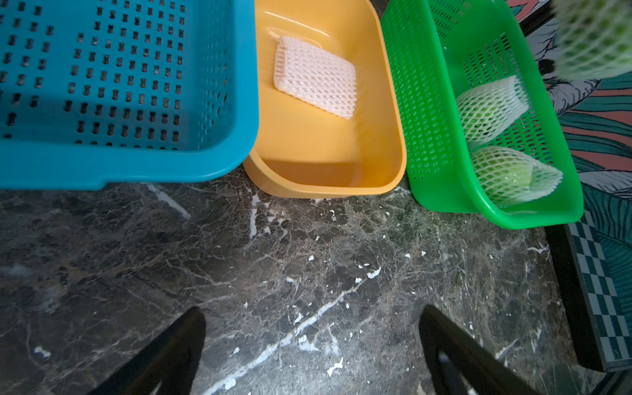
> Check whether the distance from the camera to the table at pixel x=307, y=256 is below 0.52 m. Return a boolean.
True
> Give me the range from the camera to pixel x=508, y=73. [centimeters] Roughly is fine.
Approx. 38 cm.
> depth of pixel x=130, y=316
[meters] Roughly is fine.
Approx. 0.16 m.
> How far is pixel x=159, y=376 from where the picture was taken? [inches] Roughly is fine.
Approx. 3 in.
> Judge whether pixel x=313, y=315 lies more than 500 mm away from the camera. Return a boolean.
False
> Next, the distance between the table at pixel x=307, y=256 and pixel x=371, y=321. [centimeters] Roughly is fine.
Approx. 10 cm.
